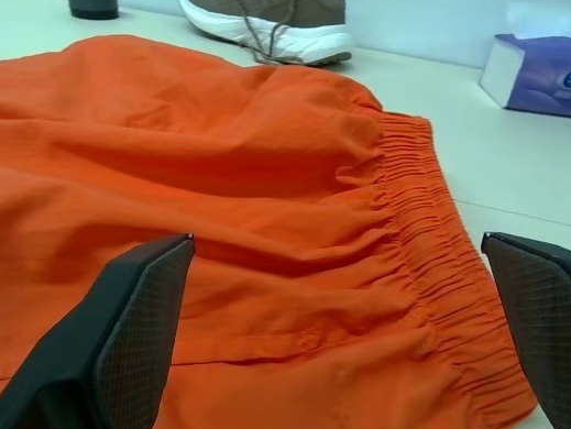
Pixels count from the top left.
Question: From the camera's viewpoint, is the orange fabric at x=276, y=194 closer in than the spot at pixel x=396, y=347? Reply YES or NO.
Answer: NO

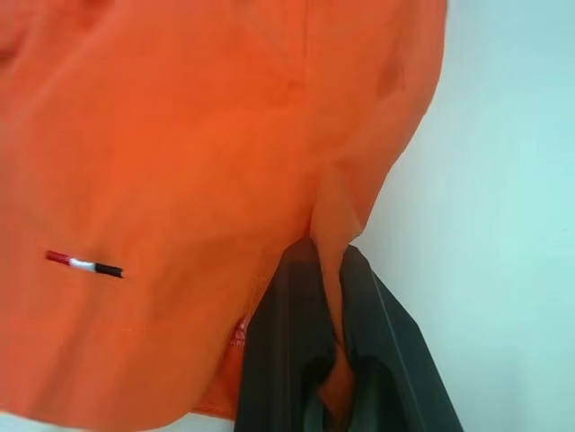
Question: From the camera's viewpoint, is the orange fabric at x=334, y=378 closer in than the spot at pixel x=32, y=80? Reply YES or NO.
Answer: YES

